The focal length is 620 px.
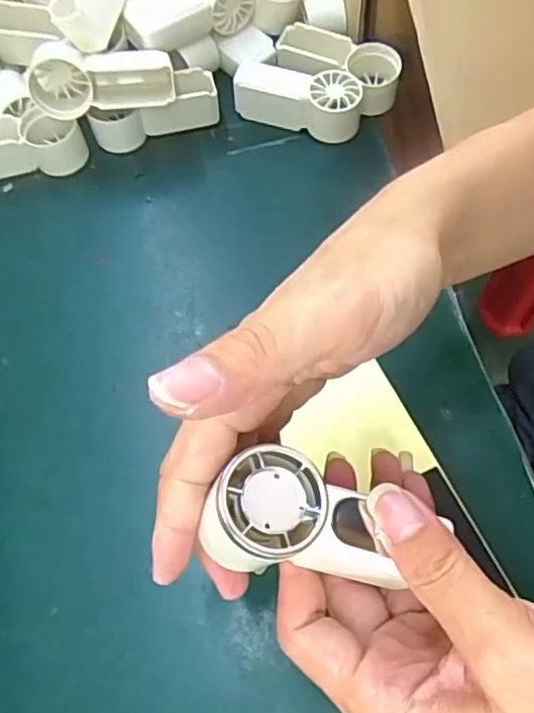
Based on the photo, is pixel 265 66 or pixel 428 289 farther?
pixel 265 66

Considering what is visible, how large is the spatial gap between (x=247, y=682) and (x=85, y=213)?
1.056 ft

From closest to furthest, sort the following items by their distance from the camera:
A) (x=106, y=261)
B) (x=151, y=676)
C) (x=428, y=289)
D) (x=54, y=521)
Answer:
(x=428, y=289)
(x=151, y=676)
(x=54, y=521)
(x=106, y=261)

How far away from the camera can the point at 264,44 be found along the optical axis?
0.473 metres

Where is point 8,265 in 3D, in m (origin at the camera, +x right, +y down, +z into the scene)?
(-0.173, -0.061, 0.429)

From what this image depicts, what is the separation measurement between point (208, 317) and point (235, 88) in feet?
0.573

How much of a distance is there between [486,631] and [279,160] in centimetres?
36.1

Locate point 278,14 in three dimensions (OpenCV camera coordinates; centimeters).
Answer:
(0.9, -24.9, 46.3)

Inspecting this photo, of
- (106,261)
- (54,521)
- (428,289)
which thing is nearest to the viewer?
(428,289)

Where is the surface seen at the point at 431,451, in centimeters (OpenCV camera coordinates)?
(9.6, 5.6, 35.1)

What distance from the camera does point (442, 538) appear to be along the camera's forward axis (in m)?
0.207

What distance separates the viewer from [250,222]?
439 mm

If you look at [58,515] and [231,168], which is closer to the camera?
[58,515]

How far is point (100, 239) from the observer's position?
0.438 meters

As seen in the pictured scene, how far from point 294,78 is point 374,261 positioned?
296mm

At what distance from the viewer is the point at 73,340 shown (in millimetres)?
403

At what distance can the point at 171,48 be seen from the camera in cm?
44.6

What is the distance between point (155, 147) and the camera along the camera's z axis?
46.7 centimetres

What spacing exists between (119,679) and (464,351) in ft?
0.889

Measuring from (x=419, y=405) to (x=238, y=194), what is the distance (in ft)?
0.650

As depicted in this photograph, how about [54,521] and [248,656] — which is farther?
[54,521]

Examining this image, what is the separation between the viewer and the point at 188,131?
467 mm

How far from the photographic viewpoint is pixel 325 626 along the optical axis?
228mm
